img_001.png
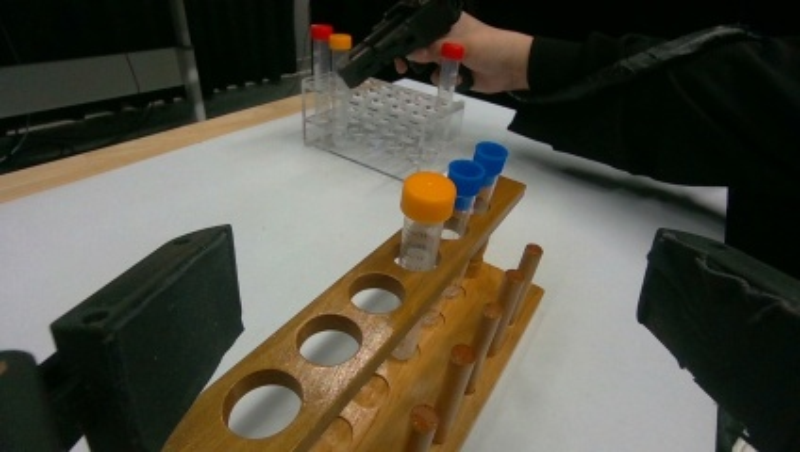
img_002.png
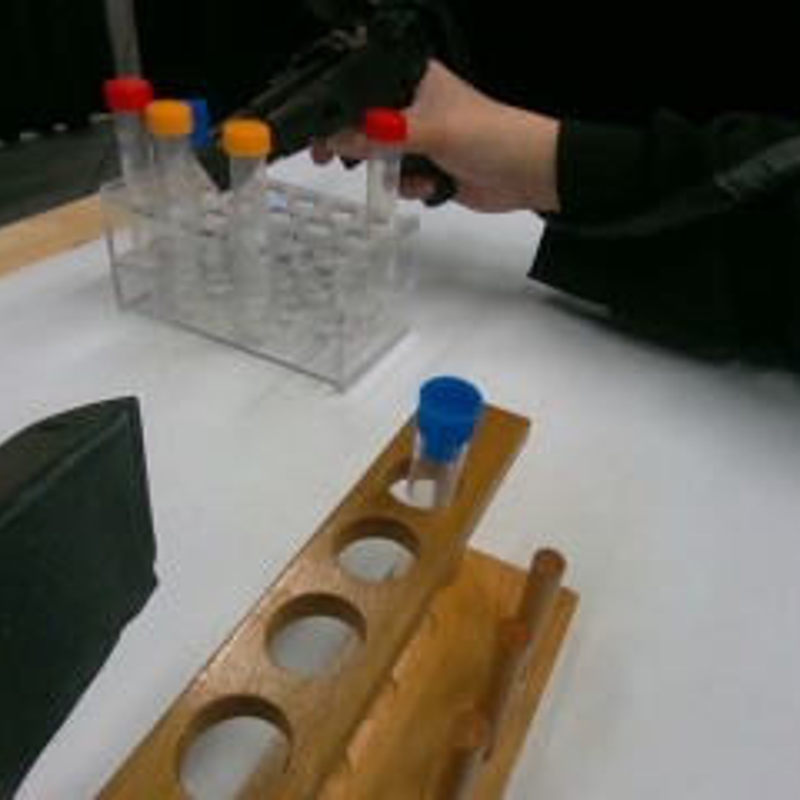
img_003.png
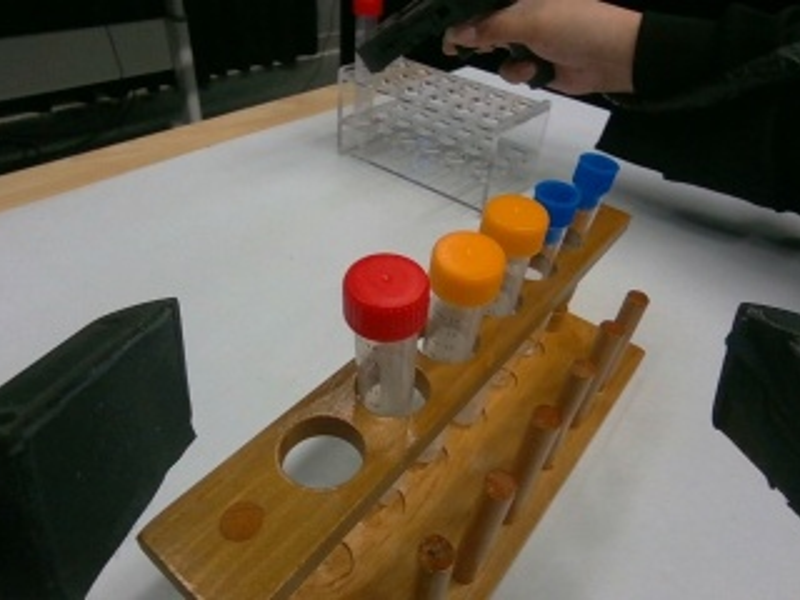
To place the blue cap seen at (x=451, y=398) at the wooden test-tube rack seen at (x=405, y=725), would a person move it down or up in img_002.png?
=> down
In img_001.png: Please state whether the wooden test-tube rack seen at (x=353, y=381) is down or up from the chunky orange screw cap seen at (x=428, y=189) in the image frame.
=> down
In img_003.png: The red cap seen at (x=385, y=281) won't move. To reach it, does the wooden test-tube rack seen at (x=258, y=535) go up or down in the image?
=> up
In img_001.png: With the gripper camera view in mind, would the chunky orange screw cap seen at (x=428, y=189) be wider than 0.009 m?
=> Yep.
